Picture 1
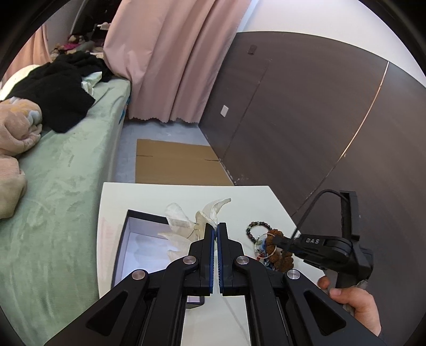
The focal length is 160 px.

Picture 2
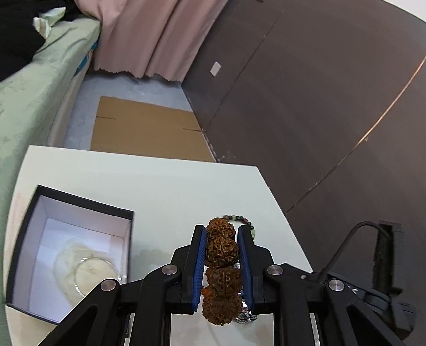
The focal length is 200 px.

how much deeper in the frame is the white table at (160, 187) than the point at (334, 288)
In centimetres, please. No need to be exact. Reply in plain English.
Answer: Seen from the camera, the white table at (160, 187) lies further off than the point at (334, 288) by about 23 centimeters.
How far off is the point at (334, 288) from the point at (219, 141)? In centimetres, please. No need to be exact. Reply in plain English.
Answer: The segment joining the point at (219, 141) and the point at (334, 288) has a length of 111 centimeters.
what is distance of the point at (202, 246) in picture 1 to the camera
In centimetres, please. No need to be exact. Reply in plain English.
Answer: The depth of the point at (202, 246) in picture 1 is 9 centimeters.
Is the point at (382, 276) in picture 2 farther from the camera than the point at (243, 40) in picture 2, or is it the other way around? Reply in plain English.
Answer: Between the point at (243, 40) in picture 2 and the point at (382, 276) in picture 2, the one that lies farther from the camera is the point at (243, 40) in picture 2.
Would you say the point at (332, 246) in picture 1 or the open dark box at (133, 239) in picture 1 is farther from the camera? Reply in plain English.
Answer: Ranking the point at (332, 246) in picture 1 and the open dark box at (133, 239) in picture 1 by depth, the farther comes out as the open dark box at (133, 239) in picture 1.
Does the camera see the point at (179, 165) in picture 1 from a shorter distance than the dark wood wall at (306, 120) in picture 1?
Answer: Nope
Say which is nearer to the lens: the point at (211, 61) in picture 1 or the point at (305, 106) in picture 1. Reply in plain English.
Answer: Looking at the point at (211, 61) in picture 1 and the point at (305, 106) in picture 1, what sits nearer the lens is the point at (305, 106) in picture 1.
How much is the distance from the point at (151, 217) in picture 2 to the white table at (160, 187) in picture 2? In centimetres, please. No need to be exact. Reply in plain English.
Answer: The actual distance between the point at (151, 217) in picture 2 and the white table at (160, 187) in picture 2 is close to 5 centimeters.
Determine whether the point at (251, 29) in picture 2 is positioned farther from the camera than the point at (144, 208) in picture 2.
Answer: Yep
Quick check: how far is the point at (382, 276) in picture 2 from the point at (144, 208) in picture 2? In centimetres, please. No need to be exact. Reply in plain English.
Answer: The 3D distance between the point at (382, 276) in picture 2 and the point at (144, 208) in picture 2 comes to 29 centimeters.
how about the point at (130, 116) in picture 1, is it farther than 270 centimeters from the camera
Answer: Nope
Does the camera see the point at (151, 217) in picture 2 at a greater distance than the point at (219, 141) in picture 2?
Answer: Nope
